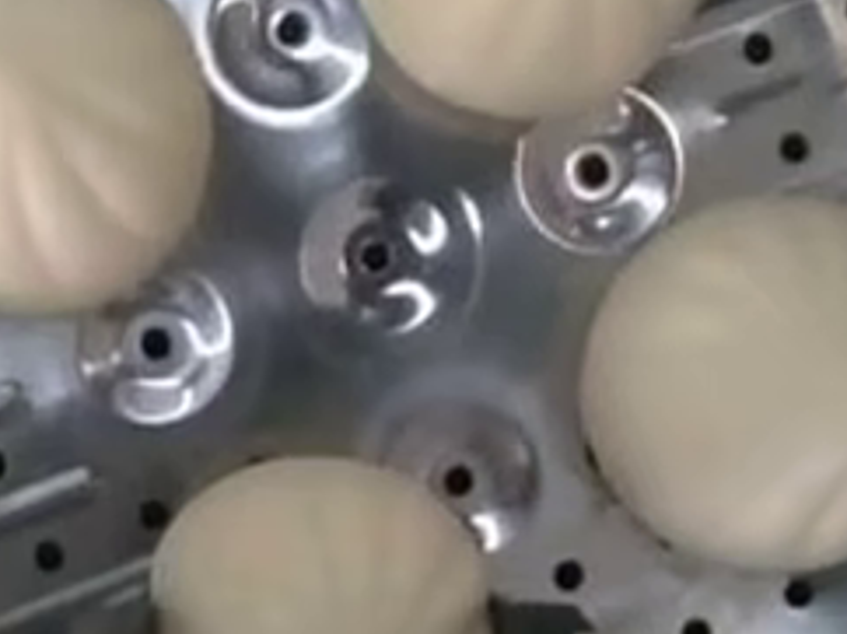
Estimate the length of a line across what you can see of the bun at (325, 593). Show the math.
Actual span ≈ 6.7 cm
Opposite edges: (152, 598), (488, 589)
Span in pixels = √((488 - 152)² + (598 - 589)²) = 336 px
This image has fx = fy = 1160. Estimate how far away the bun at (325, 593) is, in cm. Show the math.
Depth = focal length · actual span / span in pixels = 1160 · 6.7 / 336 = 23.1 cm
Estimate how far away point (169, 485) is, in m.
0.25
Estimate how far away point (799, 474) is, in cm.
21.2
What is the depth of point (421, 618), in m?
0.23
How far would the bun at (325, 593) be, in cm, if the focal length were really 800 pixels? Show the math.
Depth = focal length · actual span / span in pixels = 800 · 6.7 / 336 = 16.0 cm
